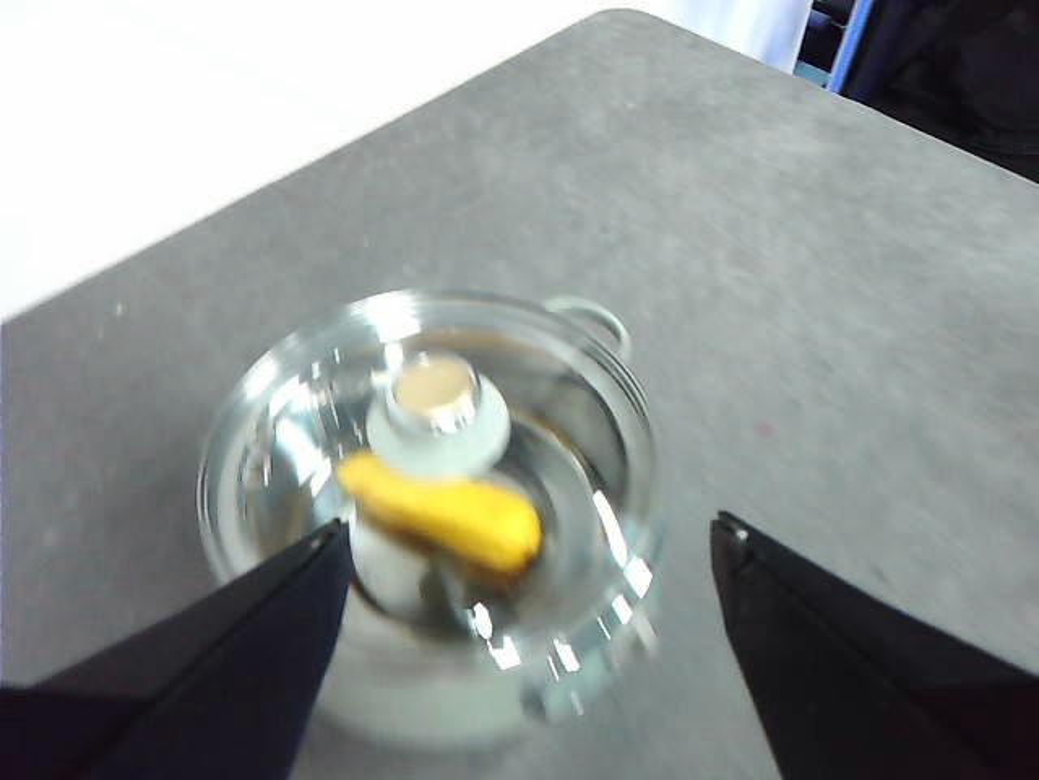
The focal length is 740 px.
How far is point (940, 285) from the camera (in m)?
0.67
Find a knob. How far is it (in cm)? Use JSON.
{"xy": [435, 405], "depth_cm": 34.2}
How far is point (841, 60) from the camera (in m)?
1.20
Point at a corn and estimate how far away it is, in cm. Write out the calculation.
Location: (442, 507)
Endpoints: (340, 468), (538, 547)
Apparent size = sqrt((538 - 340)^2 + (547 - 468)^2) = 213 px
True size ≈ 12.8 cm
Depth = focal length * true size / apparent size = 740 * 12.8 / 213 = 44.5 cm
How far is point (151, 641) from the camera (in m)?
0.09
